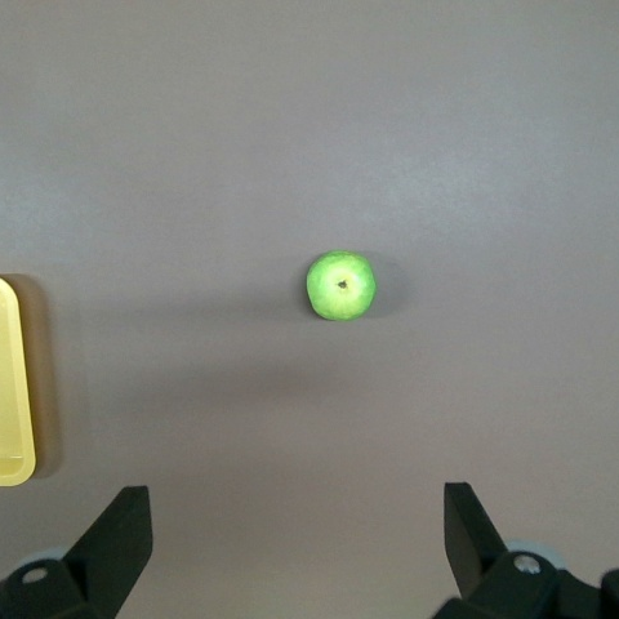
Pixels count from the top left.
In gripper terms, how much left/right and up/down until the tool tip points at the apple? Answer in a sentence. Aligning the claw with the apple in the gripper frame takes 25 mm right and 54 mm up.
